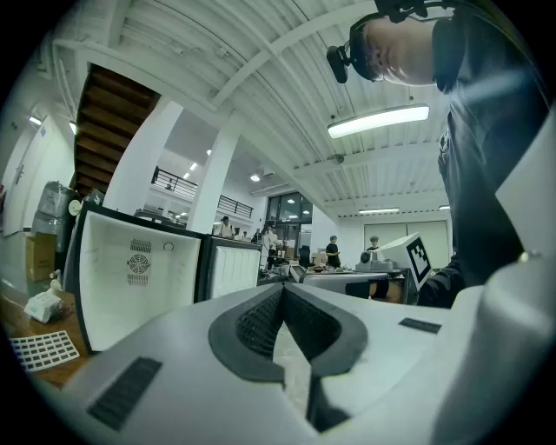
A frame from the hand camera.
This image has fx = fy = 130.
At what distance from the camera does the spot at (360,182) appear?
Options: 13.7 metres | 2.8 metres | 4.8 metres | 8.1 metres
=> 2.8 metres
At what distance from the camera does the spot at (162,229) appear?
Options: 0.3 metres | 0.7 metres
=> 0.3 metres
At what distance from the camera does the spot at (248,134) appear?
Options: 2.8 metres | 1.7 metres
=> 1.7 metres
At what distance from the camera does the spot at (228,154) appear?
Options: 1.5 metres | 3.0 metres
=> 1.5 metres
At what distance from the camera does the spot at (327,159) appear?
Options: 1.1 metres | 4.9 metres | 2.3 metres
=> 2.3 metres
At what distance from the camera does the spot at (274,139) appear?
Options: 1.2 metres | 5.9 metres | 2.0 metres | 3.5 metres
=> 2.0 metres
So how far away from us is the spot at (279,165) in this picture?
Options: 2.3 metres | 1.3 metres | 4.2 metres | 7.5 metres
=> 2.3 metres
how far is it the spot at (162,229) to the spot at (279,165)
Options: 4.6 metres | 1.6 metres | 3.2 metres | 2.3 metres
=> 2.3 metres
